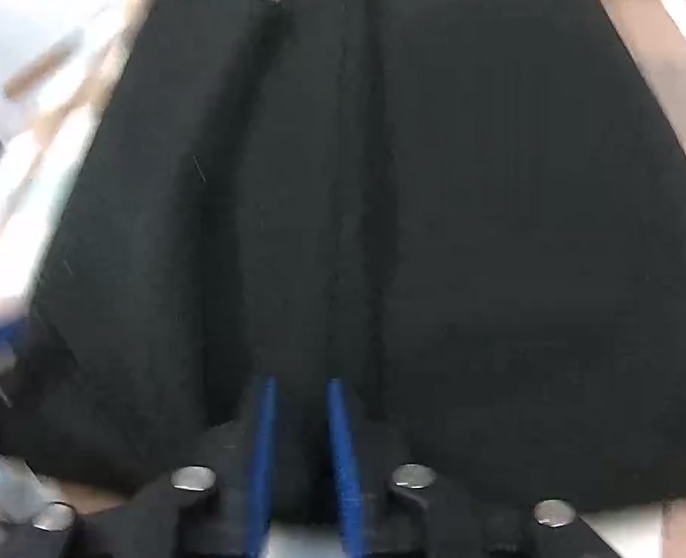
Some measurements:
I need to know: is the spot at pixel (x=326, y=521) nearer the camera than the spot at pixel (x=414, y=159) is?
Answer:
Yes
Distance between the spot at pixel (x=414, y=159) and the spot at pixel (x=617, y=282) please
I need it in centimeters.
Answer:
Somewhere around 10.1cm.
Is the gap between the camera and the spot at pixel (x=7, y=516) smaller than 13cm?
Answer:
No
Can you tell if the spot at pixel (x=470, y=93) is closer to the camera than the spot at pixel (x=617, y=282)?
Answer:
No
